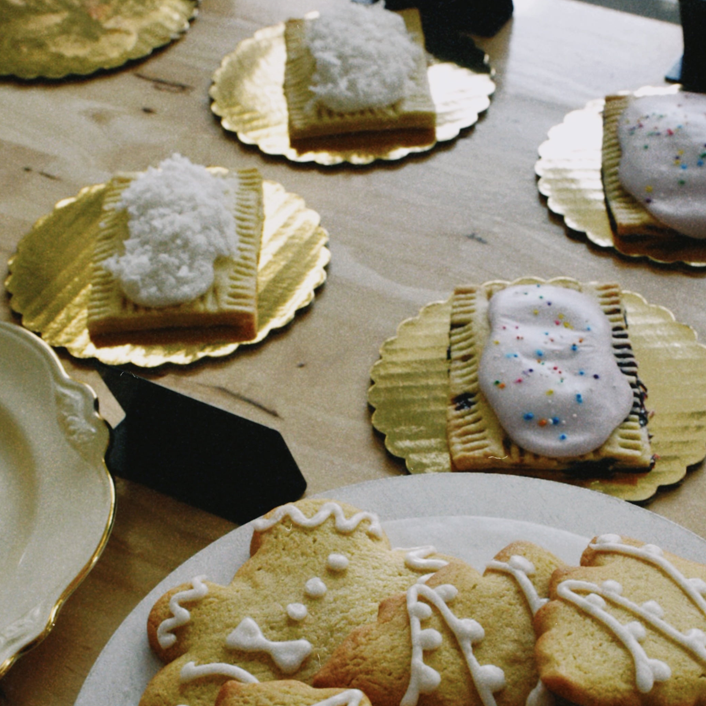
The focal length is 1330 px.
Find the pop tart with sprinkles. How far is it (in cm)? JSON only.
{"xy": [545, 380], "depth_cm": 56.7}
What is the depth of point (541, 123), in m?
0.73
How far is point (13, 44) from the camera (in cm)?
80.7
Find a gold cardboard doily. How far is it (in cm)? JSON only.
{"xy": [655, 358], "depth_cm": 60.3}
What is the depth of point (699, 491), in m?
0.56
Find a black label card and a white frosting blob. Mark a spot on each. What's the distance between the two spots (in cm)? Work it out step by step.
Black label card: pixel (198, 451), depth: about 54.2 cm
White frosting blob: pixel (552, 371), depth: about 57.1 cm
Gap across the image: about 15.1 cm
Depth gap = 57.1 - 54.2 = 2.9 cm
Total distance = sqrt(gap across the image^2 + depth gap^2) = sqrt(15.1^2 + 2.9^2) = 15.4 cm
